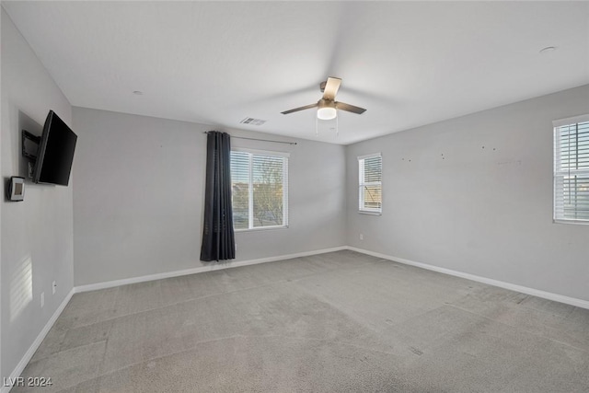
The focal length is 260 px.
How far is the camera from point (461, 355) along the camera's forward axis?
2.14 meters

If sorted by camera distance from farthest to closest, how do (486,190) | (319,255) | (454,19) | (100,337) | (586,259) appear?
1. (319,255)
2. (486,190)
3. (586,259)
4. (100,337)
5. (454,19)

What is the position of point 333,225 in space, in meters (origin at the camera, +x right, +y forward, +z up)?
(0.93, 6.16, -0.68)

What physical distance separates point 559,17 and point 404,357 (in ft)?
9.19

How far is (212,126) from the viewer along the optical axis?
181 inches

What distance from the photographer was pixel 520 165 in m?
3.52

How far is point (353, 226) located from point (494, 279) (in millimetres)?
2884

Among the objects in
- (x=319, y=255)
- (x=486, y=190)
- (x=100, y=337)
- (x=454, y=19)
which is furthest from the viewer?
(x=319, y=255)

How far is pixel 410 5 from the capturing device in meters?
1.74

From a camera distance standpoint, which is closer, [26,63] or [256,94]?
[26,63]

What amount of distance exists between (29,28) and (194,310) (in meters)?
2.92

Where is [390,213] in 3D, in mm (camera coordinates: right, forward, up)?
(1972, 5320, -340)

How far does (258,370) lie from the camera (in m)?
1.98

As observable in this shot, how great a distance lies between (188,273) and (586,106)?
583 cm

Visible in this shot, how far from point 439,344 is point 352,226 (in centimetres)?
399

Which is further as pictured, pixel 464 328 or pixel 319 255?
pixel 319 255

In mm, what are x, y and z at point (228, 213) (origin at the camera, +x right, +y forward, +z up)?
(-1162, 4582, -293)

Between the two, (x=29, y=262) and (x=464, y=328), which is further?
(x=464, y=328)

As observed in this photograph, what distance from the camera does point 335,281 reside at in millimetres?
4031

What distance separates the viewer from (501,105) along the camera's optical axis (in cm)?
364

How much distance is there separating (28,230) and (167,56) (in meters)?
1.89

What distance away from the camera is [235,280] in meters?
4.07

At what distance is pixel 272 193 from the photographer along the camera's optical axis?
211 inches
